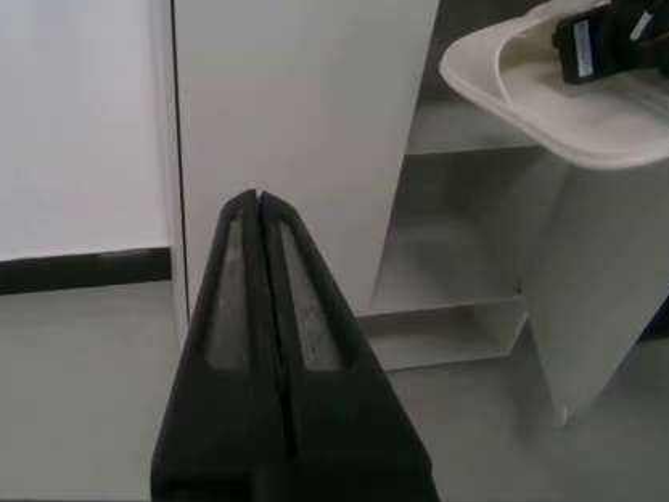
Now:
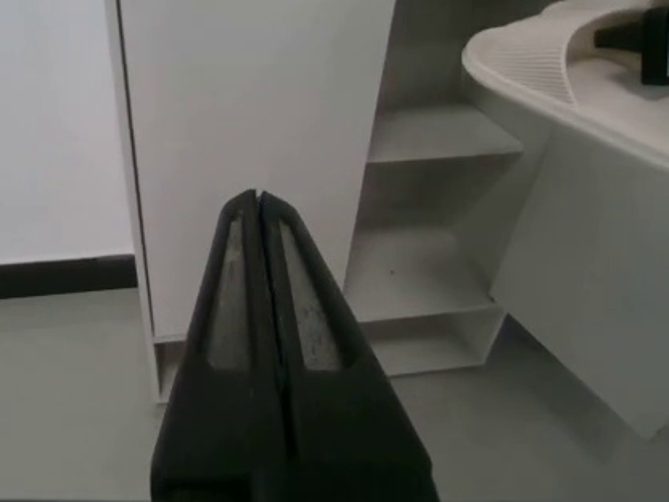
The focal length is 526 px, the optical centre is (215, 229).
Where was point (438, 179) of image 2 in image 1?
[462, 172]
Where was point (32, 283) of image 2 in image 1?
[59, 277]
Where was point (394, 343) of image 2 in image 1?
[421, 334]
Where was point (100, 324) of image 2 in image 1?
[127, 317]
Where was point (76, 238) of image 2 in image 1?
[103, 232]
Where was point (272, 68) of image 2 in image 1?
[318, 60]
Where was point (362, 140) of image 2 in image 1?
[398, 134]
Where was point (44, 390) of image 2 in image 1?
[75, 382]
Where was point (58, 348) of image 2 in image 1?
[87, 340]
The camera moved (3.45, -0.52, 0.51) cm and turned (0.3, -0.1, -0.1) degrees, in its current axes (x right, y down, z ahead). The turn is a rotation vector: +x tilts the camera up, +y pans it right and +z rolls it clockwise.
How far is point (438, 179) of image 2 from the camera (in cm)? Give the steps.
Match in image 1: (462, 172)
Lens distortion: small
With the camera's turn undone = (462, 172) rotated by (-0.3, 0.1, 0.1) degrees = (463, 175)
Shift in x = 463 - 438 = 25 px
Pixels from centre = 463 - 215 = 248 px
Depth = (focal length × move right - pixels from centre × move ahead) / shift = (526 × 3.45 - 248 × 0.51) / 25 = (1814.7 - 126.48) / 25 = 1688.22 / 25 = 67.5 cm
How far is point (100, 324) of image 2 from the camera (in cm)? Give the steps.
Match in image 1: (127, 317)
Lens distortion: small
With the camera's turn undone = (127, 317) rotated by (-0.3, 0.1, 0.1) degrees = (128, 320)
Shift in x = 128 - 100 = 28 px
Pixels from centre = 128 - 215 = -87 px
Depth = (focal length × move right - pixels from centre × move ahead) / shift = (526 × 3.45 - (-87) × 0.51) / 28 = (1814.7 - (-44.37)) / 28 = 1859.07 / 28 = 66.4 cm
